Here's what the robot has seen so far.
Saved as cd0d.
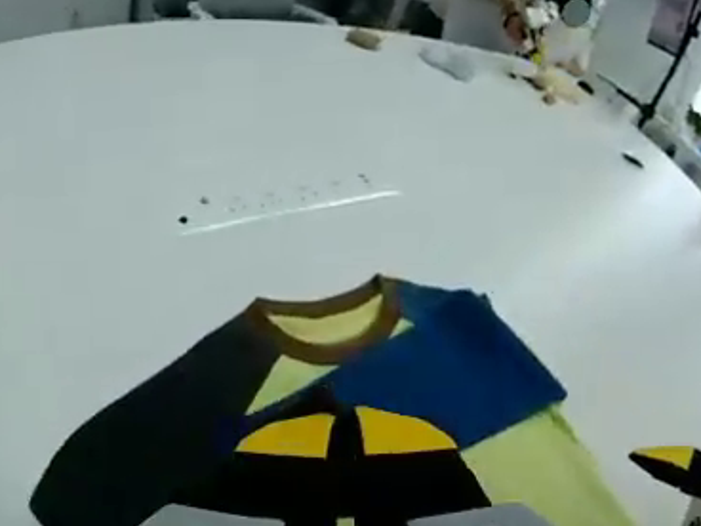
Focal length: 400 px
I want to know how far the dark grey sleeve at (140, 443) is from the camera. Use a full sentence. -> The picture puts the dark grey sleeve at (140, 443) at a depth of 22.2cm.
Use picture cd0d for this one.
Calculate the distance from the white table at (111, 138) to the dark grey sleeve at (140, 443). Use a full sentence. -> Measured point to point, the white table at (111, 138) and the dark grey sleeve at (140, 443) are 35.6cm apart.
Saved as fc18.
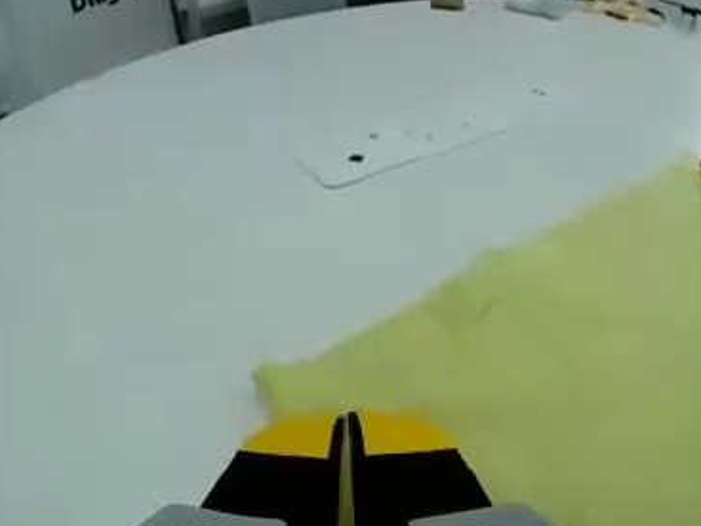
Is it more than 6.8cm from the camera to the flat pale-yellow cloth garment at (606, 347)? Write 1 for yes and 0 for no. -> 1
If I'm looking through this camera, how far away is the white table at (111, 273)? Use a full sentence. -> The camera is separated from the white table at (111, 273) by 20.6cm.
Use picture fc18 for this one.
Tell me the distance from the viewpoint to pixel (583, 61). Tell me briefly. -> The camera sees pixel (583, 61) at a depth of 45.8cm.
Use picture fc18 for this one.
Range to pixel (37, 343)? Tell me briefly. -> Along the camera's viewing axis, pixel (37, 343) is 16.9cm out.
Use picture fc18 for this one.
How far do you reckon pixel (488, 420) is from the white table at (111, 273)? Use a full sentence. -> The distance from pixel (488, 420) to the white table at (111, 273) is 20.8cm.
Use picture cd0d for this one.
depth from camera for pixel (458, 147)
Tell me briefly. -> In camera coordinates, pixel (458, 147) has a depth of 63.0cm.
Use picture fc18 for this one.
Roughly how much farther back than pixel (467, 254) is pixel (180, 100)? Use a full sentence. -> How much farther pixel (180, 100) is than pixel (467, 254) from the camera: 20.0cm.
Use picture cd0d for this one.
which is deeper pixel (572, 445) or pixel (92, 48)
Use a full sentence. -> Of the pair pixel (572, 445) and pixel (92, 48), the one farther out is pixel (92, 48).
